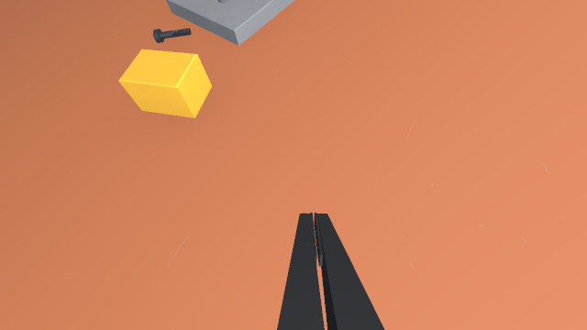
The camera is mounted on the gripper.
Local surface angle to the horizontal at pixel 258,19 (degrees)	89 deg
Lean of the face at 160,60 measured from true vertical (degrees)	90 deg
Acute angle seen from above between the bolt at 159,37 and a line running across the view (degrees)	4 deg
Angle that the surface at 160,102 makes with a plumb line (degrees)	0 deg
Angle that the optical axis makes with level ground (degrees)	58 deg
